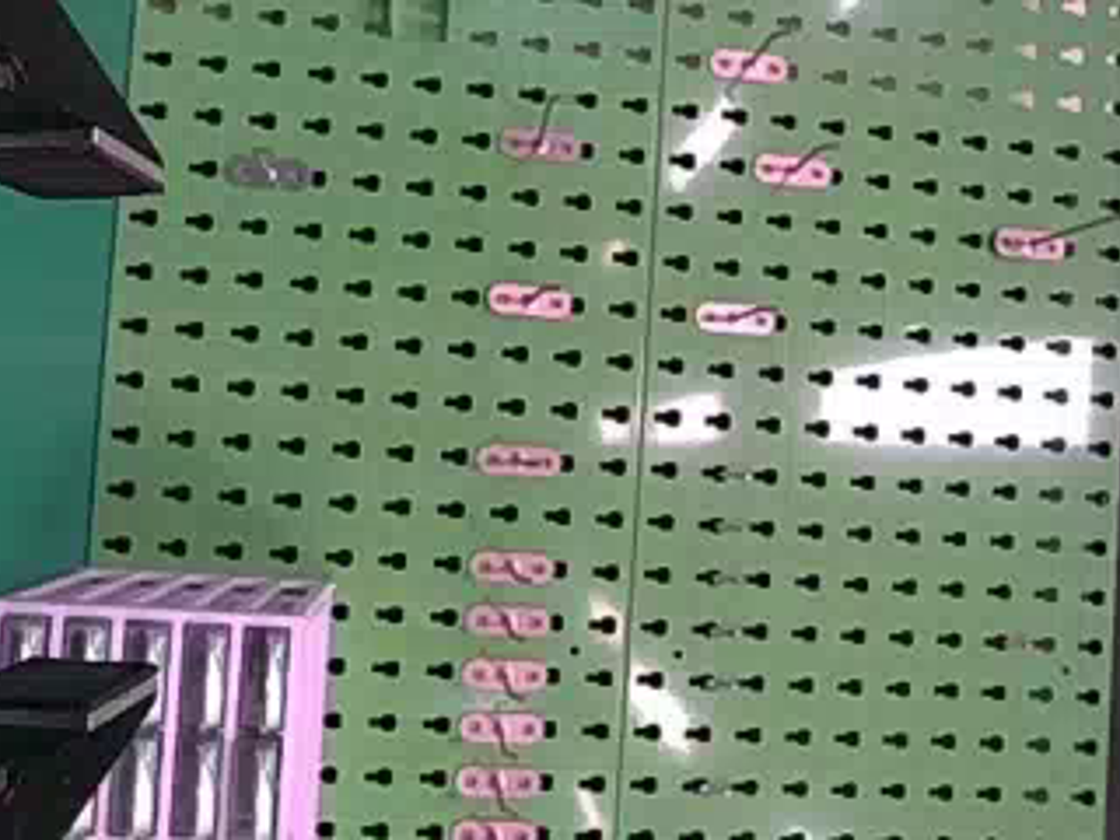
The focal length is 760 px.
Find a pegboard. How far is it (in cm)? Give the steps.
Location: (817, 526)
Edges: (106, 419), (1118, 419)
Apparent size = 1118 - 106 = 1012 px
Real size ~ 96.6 cm
Distance from the camera = focal length * real size / apparent size = 760 * 96.6 / 1012 = 72.5 cm
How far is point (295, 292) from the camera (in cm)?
68.3
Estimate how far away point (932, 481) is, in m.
0.727
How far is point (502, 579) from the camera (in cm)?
69.3
